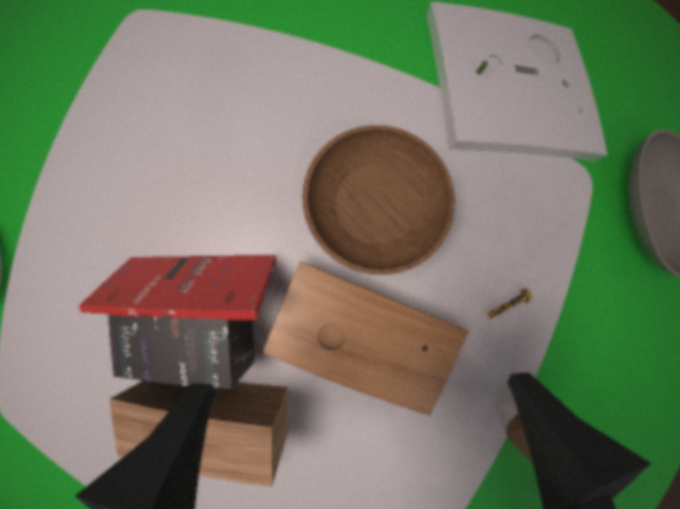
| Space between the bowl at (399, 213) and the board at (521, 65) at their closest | 0.024 meters |
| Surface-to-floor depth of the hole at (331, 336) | 0.005 meters |
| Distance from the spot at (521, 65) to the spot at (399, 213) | 0.163 meters |
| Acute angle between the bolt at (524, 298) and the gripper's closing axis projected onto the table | 22° |
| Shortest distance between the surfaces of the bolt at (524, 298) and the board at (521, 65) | 0.104 meters |
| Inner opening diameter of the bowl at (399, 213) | 0.088 meters |
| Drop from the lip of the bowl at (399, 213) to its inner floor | 0.023 meters |
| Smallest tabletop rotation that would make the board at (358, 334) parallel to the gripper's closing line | 23° |
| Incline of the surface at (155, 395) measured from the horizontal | 90° |
